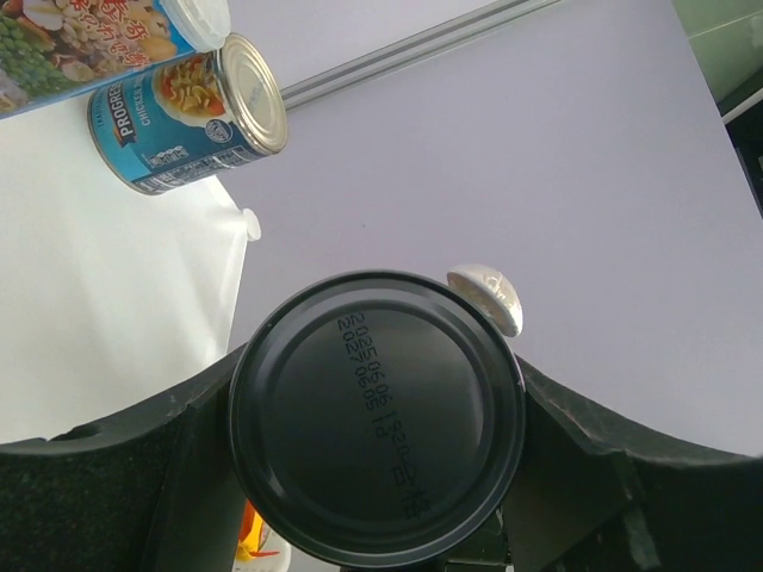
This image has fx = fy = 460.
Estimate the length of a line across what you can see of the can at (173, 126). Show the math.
True span: about 13.6 cm
Edge pixels: (103, 156), (276, 84)
Span in the image = sqrt((276 - 103)^2 + (156 - 84)^2) = 187 px
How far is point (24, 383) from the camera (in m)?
0.214
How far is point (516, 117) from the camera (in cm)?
76.1
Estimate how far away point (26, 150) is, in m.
0.263
